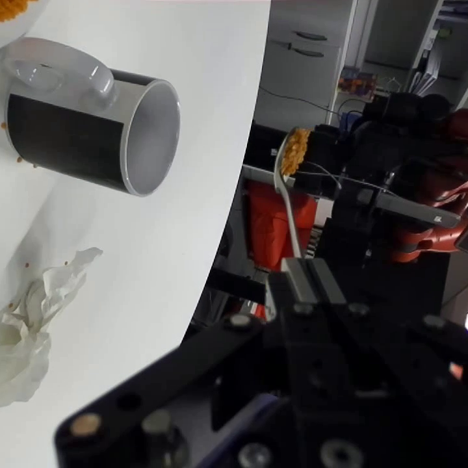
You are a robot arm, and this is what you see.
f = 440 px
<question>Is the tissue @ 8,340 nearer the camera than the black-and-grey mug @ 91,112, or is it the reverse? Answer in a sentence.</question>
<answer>Of the black-and-grey mug @ 91,112 and the tissue @ 8,340, the one nearer the lens is the black-and-grey mug.</answer>
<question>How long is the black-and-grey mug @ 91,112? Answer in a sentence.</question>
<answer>The estimate for the length of the black-and-grey mug @ 91,112 is 5.0 in.</answer>
